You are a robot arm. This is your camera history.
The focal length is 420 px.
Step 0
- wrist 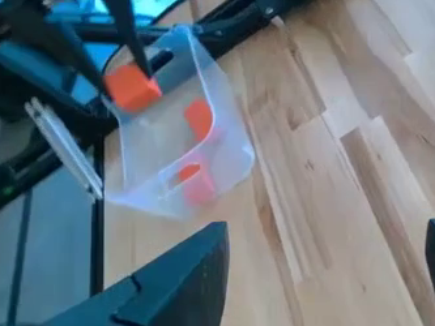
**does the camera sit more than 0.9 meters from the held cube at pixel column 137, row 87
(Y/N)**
N

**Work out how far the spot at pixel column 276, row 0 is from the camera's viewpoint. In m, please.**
about 0.516 meters

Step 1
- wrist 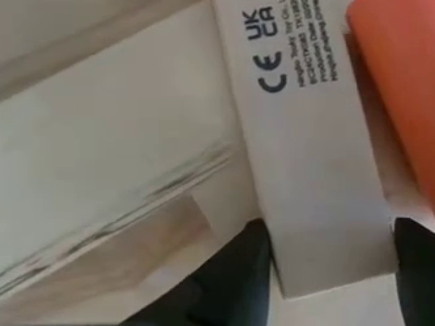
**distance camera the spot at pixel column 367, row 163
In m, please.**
about 0.098 meters

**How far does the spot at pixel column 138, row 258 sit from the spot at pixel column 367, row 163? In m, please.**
about 0.062 meters

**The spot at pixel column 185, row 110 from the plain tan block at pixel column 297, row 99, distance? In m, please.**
about 0.030 meters

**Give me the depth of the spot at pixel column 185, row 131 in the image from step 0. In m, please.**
about 0.547 meters

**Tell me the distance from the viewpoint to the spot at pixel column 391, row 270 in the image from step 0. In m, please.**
about 0.311 meters

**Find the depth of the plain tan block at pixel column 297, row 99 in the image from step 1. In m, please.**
about 0.104 meters

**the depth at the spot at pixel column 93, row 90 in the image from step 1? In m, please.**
about 0.118 meters

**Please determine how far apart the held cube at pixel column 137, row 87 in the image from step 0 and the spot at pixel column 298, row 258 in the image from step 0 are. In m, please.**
about 0.199 meters

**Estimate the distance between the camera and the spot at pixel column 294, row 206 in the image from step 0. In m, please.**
about 0.395 meters

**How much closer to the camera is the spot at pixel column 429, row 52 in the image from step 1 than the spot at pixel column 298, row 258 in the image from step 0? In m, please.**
0.273 meters

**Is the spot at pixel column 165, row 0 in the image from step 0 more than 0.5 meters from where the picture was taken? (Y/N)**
Y

